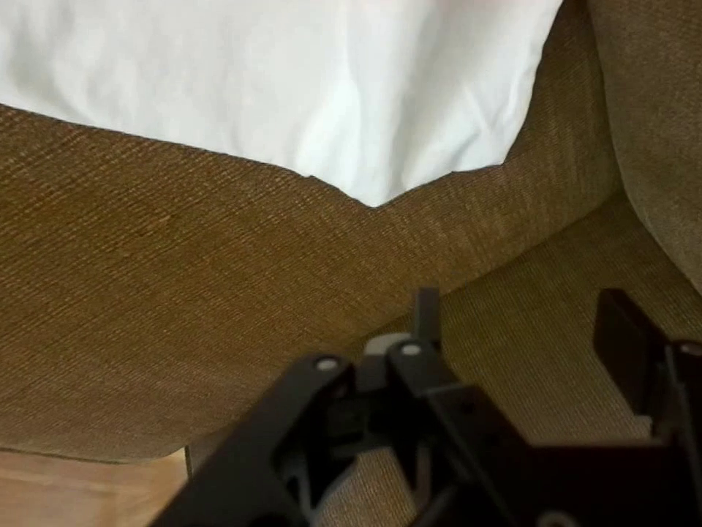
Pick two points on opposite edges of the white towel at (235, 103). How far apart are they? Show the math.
Actual size ≈ 26.9 cm
Opposite edges: (1, 103), (529, 103)
Size in the image = 529 - 1 = 528 px
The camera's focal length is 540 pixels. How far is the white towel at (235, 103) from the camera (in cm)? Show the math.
Depth = focal length × actual size / size in the image = 540 × 26.9 / 528 = 27.5 cm
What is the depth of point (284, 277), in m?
0.43
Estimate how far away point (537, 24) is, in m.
0.29
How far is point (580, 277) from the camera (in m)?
0.52
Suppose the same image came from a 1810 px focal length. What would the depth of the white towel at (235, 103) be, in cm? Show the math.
Depth = focal length × actual size / size in the image = 1810 × 26.9 / 528 = 92.2 cm
